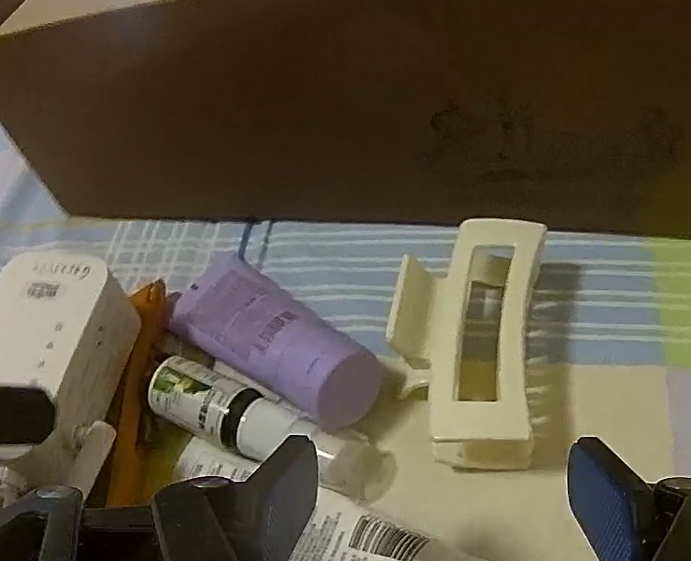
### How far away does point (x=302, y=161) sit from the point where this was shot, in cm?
27.6

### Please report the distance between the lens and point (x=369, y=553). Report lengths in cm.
19.3

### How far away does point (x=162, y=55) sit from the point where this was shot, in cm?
24.6

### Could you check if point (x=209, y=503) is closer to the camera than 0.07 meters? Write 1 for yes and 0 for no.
0

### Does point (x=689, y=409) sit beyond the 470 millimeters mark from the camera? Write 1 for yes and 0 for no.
0

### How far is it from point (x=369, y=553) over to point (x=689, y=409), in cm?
11.4

